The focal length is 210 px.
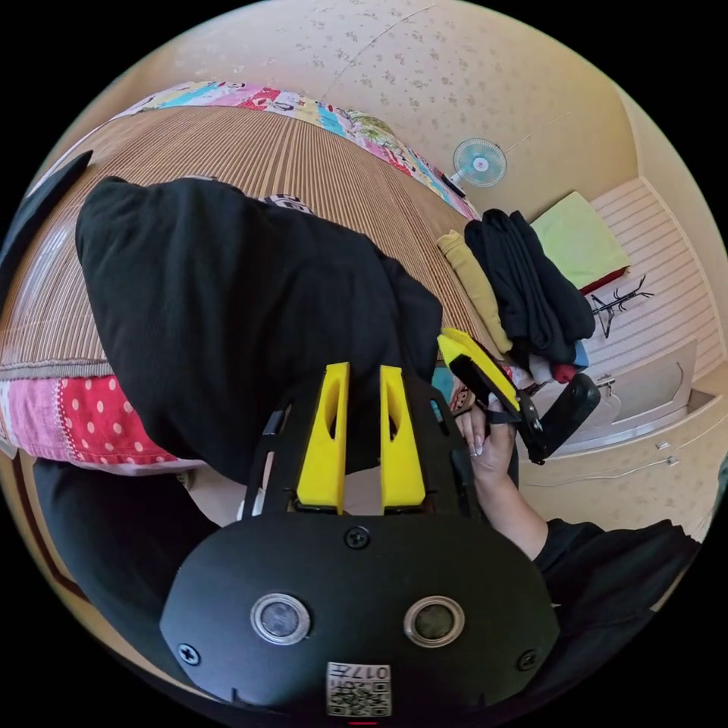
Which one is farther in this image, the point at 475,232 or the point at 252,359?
the point at 475,232

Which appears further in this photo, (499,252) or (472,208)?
(472,208)

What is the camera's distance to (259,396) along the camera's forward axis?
0.445 ft

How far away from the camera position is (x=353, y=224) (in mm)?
329

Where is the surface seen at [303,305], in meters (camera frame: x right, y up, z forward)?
(-0.055, 0.057, 0.179)

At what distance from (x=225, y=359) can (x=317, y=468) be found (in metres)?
0.091

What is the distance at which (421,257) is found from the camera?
44.0 centimetres

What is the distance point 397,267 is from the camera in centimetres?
26.7

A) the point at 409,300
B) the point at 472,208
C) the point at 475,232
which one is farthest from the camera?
the point at 472,208

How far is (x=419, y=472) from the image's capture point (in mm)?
69

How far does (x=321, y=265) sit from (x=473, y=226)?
56.1cm

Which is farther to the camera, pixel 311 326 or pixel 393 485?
pixel 311 326

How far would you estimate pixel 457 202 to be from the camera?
102.2 cm

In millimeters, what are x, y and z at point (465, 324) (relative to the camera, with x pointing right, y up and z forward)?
(218, 102, 433)

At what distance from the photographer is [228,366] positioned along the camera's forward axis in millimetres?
115

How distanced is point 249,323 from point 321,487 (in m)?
0.120

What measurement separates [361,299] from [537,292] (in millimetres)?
462

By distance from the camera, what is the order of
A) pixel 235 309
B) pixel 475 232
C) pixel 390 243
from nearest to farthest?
pixel 235 309 < pixel 390 243 < pixel 475 232

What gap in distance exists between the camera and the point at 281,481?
6.4 centimetres

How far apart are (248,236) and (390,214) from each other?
1.423ft

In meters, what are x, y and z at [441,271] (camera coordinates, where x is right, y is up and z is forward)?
(0.183, 0.242, 0.469)

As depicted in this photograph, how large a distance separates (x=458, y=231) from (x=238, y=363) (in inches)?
36.77

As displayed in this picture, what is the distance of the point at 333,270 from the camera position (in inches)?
8.23
